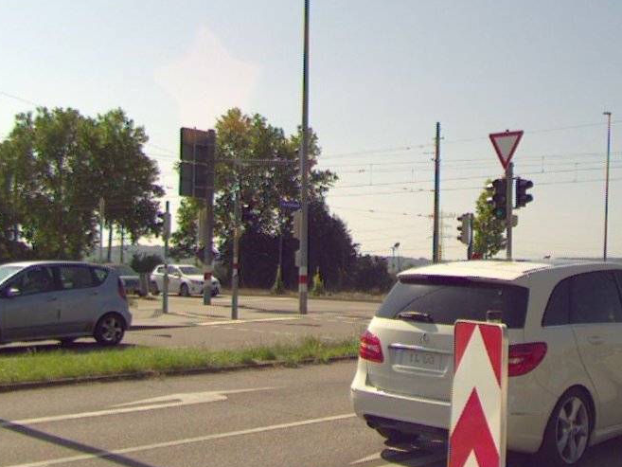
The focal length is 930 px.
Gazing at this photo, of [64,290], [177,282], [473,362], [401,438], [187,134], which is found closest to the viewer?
[473,362]

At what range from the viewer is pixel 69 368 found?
1113 cm

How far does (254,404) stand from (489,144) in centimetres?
1084

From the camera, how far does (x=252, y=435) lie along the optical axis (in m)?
7.92

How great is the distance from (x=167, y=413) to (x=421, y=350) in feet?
10.4

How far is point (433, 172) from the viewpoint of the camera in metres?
68.4

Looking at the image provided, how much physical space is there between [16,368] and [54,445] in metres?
3.70

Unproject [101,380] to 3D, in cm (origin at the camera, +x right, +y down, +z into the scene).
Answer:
(-241, 165, 1098)

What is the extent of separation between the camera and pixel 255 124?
77733mm

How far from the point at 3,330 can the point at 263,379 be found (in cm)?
740

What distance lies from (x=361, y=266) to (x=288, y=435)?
64.3 metres

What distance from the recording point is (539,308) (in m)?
6.57

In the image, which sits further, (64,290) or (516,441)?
(64,290)

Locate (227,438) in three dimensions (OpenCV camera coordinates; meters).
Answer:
(-0.68, 1.62, 7.70)

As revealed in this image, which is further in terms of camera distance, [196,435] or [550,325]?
[196,435]

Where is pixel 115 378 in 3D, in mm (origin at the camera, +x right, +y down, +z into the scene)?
(-2308, 1667, 11277)

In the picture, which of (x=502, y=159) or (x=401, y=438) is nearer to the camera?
(x=401, y=438)

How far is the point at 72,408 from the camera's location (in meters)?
9.04

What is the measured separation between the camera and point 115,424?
8.20 m

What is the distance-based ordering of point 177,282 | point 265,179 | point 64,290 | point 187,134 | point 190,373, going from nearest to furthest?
point 190,373, point 64,290, point 187,134, point 177,282, point 265,179

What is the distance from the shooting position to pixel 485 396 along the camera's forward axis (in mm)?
3886

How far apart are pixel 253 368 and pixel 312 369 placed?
779mm

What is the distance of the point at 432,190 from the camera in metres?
68.3
